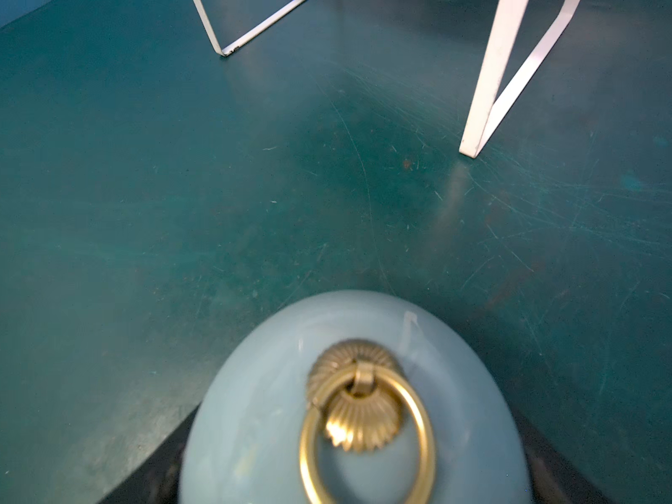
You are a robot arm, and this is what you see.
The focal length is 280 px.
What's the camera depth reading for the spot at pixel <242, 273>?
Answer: approx. 186 mm
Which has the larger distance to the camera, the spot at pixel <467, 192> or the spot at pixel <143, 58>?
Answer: the spot at pixel <143, 58>
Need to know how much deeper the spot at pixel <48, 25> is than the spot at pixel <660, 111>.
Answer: approx. 225 mm
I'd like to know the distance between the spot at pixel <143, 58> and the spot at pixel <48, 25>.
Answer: approx. 247 mm
